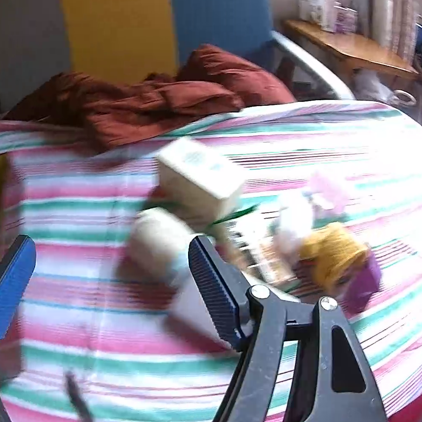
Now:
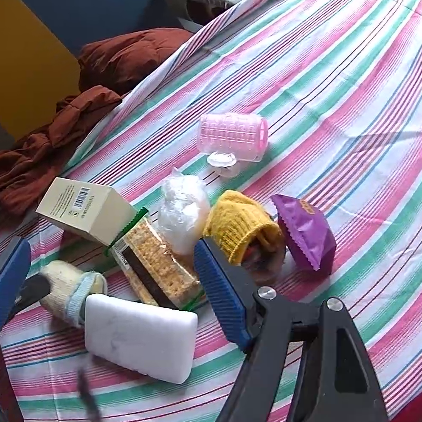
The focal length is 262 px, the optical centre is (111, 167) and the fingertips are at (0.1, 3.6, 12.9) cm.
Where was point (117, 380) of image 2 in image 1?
[187, 350]
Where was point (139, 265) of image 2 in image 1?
[245, 248]
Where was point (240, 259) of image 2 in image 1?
[337, 276]
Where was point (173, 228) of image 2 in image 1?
[288, 232]
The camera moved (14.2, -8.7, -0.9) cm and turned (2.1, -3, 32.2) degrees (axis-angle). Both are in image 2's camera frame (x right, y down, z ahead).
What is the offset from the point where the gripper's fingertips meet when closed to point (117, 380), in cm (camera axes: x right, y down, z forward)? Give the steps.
In image 1: (187, 350)
Lens distortion: too large to triangulate
Depth by eye ≈ 17.3 cm
Right of the camera ≈ 0.5 cm
Down from the camera ≈ 18.7 cm
Offset = (right, down, depth) − fingertips = (0.5, 18.7, 17.3) − (0.1, 3.6, 12.9) = (0.4, 15.1, 4.4) cm
Between the fingers? no
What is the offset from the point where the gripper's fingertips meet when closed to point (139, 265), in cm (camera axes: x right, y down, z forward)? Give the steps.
In image 1: (245, 248)
Lens distortion: too large to triangulate
Depth by eye ≈ 21.7 cm
Right of the camera ≈ 2.4 cm
Down from the camera ≈ 8.6 cm
Offset = (right, down, depth) − fingertips = (2.4, 8.6, 21.7) − (0.1, 3.6, 12.9) = (2.3, 5.0, 8.8) cm
Between the fingers? no
